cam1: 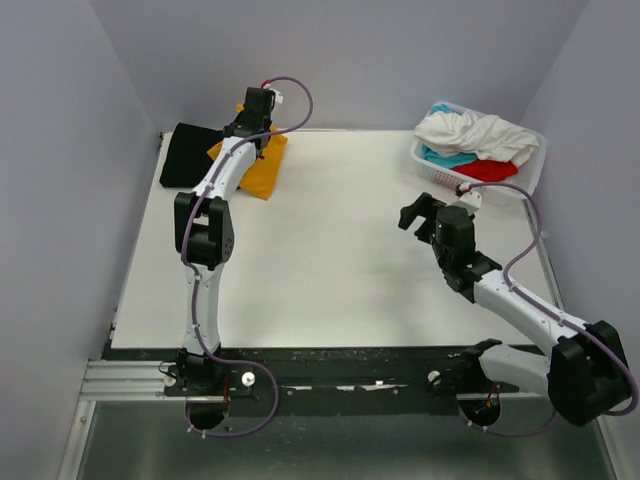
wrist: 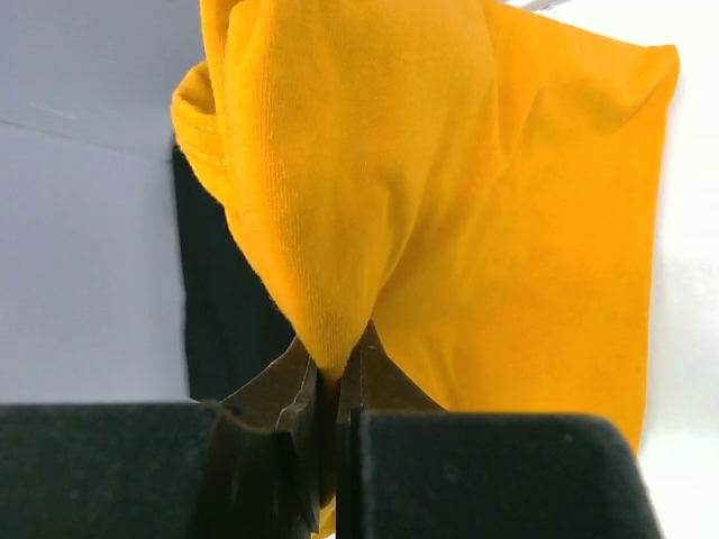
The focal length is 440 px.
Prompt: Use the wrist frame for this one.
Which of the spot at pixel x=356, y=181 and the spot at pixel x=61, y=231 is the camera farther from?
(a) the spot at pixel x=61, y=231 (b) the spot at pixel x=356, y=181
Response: (a)

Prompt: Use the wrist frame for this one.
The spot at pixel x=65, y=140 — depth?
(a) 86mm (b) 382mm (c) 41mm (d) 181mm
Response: (b)

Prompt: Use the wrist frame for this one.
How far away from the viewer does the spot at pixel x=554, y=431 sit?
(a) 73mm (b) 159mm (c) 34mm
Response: (c)

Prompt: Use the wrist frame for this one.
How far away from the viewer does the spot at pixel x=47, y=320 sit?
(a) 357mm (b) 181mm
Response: (a)

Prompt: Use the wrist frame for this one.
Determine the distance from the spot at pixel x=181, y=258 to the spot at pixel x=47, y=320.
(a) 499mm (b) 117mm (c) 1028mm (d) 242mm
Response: (b)

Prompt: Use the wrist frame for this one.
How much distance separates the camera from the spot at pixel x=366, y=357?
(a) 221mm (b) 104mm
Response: (b)

